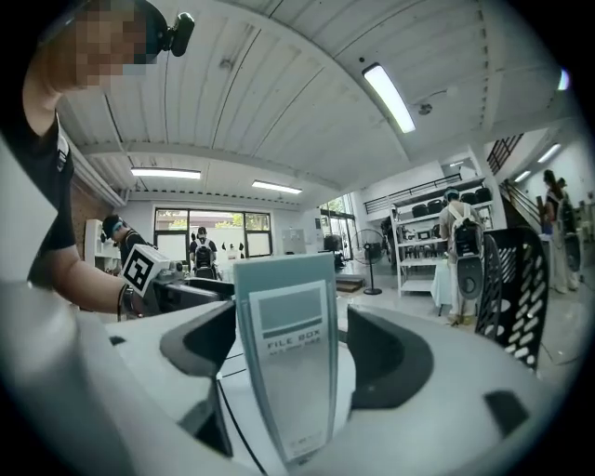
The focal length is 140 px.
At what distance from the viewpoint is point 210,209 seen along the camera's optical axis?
375.1 centimetres

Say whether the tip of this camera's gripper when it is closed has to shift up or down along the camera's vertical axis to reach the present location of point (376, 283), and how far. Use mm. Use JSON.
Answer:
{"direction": "down", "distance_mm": 1185}

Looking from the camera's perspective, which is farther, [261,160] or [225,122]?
[261,160]

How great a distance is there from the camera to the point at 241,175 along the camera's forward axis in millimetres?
2855

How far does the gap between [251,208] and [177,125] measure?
3.15 metres

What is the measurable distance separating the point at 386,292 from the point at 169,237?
5.48 m

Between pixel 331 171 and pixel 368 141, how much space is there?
3.733 feet

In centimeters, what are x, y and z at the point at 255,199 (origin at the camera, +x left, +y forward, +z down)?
(108.6, 426.7, -120.5)

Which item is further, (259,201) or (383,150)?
(259,201)

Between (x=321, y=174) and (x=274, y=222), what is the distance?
2.17 meters

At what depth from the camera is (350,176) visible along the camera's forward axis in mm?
3293

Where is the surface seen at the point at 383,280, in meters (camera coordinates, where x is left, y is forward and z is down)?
(-2.646, 3.456, 1.204)

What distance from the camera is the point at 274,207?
460.5 cm

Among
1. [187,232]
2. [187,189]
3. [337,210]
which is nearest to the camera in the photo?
[187,189]

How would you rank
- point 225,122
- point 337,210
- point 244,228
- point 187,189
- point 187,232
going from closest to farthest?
point 225,122 → point 187,189 → point 187,232 → point 244,228 → point 337,210

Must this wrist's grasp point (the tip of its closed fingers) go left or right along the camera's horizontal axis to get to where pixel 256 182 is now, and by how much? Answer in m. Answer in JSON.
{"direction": "left", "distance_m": 0.647}

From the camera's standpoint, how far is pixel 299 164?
2.71 m

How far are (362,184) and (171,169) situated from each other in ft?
13.47

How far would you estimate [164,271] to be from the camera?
0.19 meters

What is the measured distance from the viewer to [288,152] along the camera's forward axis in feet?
7.58

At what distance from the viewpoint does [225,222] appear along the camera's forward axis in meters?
3.99

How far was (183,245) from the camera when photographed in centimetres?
329.5

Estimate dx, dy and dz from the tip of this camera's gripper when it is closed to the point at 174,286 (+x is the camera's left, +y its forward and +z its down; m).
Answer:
(0.167, 0.064, 0.021)

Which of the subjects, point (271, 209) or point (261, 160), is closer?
point (261, 160)

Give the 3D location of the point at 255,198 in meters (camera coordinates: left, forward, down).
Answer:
(1.076, 4.225, -1.224)

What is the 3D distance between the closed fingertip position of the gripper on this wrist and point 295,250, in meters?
4.44

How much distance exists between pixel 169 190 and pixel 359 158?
4.51 m
